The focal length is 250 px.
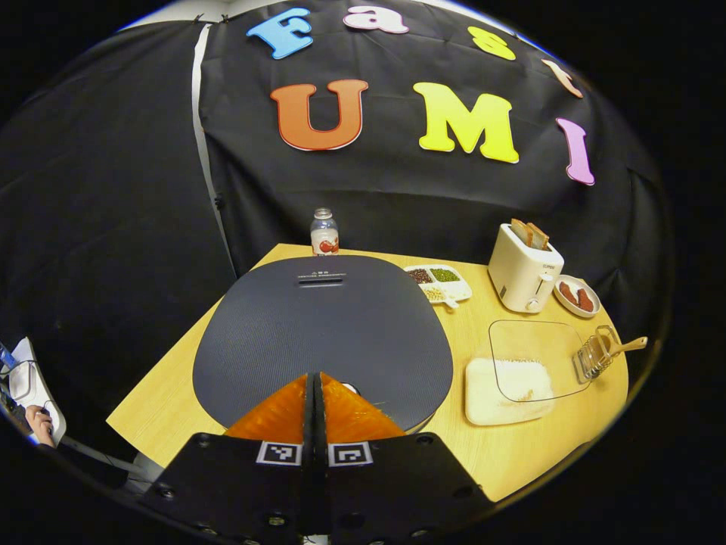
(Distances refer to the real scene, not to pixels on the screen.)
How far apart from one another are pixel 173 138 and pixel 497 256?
3.398 ft

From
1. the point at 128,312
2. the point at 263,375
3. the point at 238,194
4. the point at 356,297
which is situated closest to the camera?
the point at 263,375

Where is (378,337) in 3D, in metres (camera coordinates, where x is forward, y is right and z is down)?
(0.198, 0.014, 0.062)

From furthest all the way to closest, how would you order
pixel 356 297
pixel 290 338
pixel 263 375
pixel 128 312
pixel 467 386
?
1. pixel 128 312
2. pixel 467 386
3. pixel 356 297
4. pixel 290 338
5. pixel 263 375

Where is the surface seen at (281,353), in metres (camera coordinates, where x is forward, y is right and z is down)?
(0.174, -0.063, 0.073)

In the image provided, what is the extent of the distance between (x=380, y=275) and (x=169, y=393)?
0.381 m

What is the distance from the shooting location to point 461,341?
41.0 cm

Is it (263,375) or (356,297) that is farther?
(356,297)

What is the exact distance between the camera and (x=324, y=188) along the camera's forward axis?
2.273ft

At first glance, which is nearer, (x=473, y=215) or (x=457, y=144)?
(x=457, y=144)

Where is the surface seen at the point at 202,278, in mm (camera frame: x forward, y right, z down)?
(739, -581, 26)

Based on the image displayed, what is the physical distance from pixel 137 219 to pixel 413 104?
90.7 cm

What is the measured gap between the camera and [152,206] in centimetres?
49.6

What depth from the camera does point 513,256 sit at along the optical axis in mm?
471

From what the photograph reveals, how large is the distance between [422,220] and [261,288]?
60.4 cm

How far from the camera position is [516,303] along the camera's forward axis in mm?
463

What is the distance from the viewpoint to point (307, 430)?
0.260 feet

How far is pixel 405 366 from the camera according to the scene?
0.573 feet

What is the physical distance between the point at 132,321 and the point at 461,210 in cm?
114.4

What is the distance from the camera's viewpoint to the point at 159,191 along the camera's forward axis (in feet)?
1.652

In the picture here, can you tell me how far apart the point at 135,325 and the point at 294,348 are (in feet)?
2.534

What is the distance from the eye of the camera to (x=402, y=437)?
69mm

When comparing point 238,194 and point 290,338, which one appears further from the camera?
point 238,194
